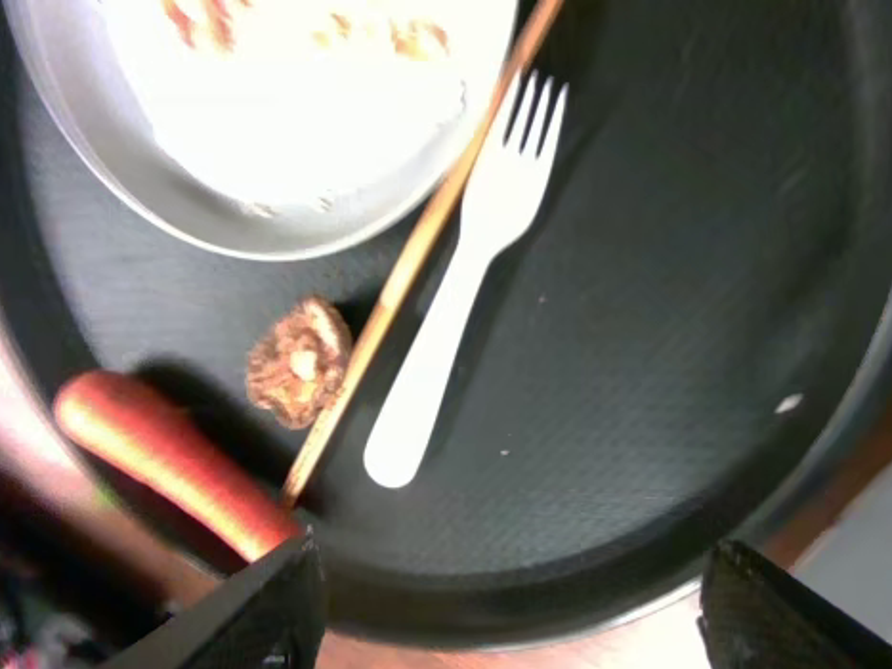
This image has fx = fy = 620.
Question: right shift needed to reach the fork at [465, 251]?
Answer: nope

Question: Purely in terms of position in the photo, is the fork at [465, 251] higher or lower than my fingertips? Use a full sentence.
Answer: The fork at [465, 251] is higher in the photo.

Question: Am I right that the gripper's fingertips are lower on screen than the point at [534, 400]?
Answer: Yep.

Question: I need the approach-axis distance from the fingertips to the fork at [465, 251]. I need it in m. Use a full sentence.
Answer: The along-axis distance from the fingertips to the fork at [465, 251] works out to 0.138 m.

